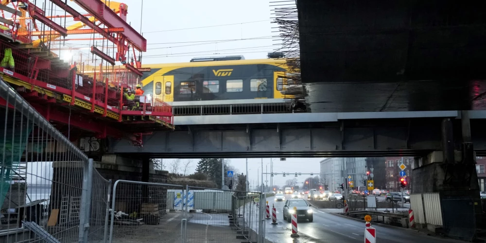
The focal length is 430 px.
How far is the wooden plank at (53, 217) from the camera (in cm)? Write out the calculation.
Endpoints: (56, 208), (51, 226)
True size ~ 19.6 cm
Apparent size = sqrt((56 - 51)**2 + (226 - 208)**2) = 19 px
Distance = focal length * true size / apparent size = 430 * 19.6 / 19 = 443.6 cm
